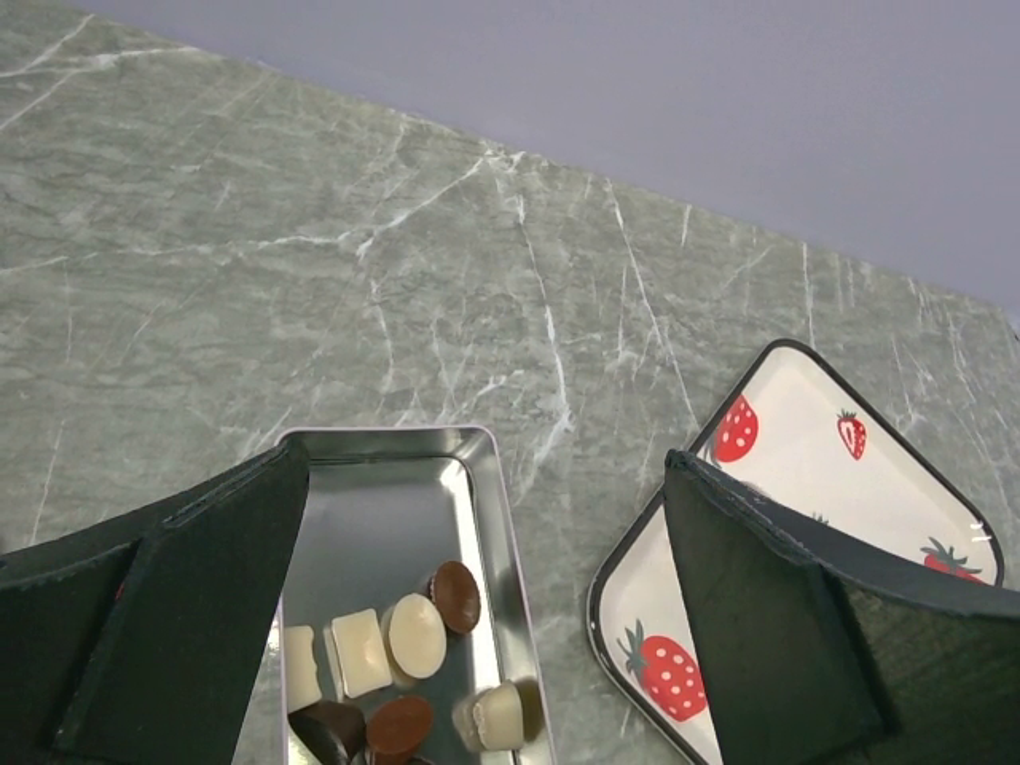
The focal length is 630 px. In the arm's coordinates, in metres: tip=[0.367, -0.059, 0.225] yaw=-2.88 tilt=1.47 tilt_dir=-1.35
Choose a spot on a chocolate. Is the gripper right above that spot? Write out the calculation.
Chocolate: at (455, 596)
Going straight down, the gripper lands at: (343, 623)
Offset right in the image: about 0.055 m
Offset up in the image: about 0.018 m
Image right, in the arm's axes = (cos(yaw), sin(yaw)) = (cos(-2.88), sin(-2.88)) = (-0.966, -0.259)
Image up, in the arm's axes = (-sin(yaw), cos(yaw)) = (0.259, -0.966)
Move = offset right * image right + offset up * image up = 0.055 * (-0.966, -0.259) + 0.018 * (0.259, -0.966) = (-0.048, -0.032) m
Goal = tip + move = (0.367, -0.059) + (-0.048, -0.032) = (0.319, -0.091) m
Distance to move = sqrt((-0.048)^2 + (-0.032)^2) = 0.058 m
Lined up (within 0.02 m)? 0.058 >= 0.02, so no
